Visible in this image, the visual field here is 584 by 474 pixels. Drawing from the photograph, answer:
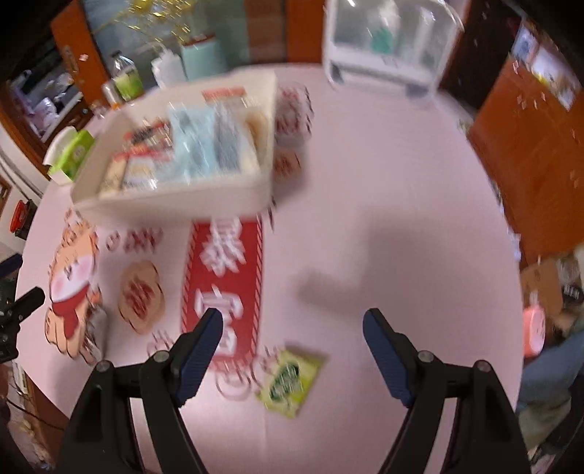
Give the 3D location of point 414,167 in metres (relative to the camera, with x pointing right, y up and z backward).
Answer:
(0.199, 0.137, -0.307)

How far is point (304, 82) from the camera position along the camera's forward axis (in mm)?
406

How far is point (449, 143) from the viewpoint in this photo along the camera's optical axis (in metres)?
0.340

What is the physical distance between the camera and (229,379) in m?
0.204

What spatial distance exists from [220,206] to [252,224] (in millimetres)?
50

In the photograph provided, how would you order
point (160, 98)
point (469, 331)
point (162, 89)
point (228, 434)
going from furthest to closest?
point (162, 89), point (160, 98), point (469, 331), point (228, 434)

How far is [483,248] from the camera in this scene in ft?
0.840

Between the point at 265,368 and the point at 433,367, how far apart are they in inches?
7.30

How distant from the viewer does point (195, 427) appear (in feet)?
0.584

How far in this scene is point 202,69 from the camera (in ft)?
1.236

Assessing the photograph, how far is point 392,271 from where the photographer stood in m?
0.246

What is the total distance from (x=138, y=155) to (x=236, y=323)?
0.288 meters

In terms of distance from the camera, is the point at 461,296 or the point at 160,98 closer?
the point at 461,296

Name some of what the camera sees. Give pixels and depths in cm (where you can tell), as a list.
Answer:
- green-labelled bottle [126,78]
- white squeeze bottle [165,69]
- round tabletop [383,204]: 28.0 cm

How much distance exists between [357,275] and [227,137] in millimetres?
215

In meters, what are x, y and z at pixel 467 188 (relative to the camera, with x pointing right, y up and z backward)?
(0.314, 0.113, -0.297)

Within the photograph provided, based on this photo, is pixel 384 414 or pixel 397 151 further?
pixel 397 151

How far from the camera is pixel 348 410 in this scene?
0.190m
